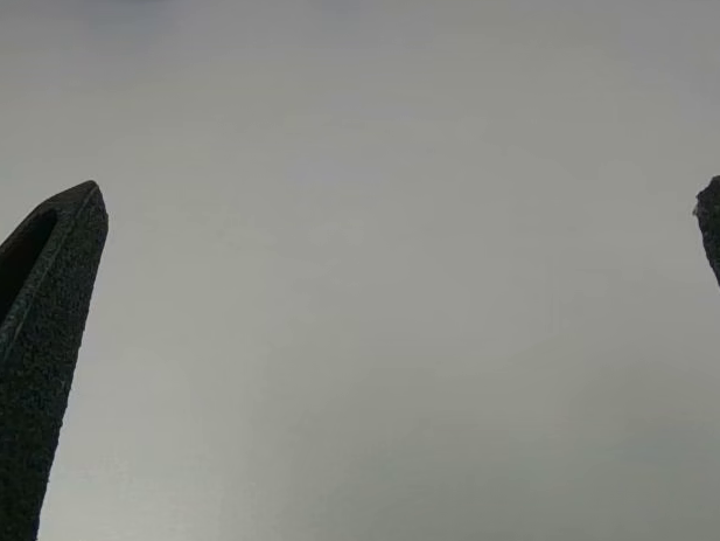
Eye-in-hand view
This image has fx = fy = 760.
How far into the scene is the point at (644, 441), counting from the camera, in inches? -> 9.5 inches
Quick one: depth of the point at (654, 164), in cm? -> 34.3 centimeters
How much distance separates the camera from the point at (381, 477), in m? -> 0.234 meters
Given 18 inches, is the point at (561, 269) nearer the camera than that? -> Yes
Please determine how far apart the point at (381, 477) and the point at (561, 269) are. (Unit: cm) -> 11.4 centimeters
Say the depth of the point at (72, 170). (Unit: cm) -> 35.0 centimeters
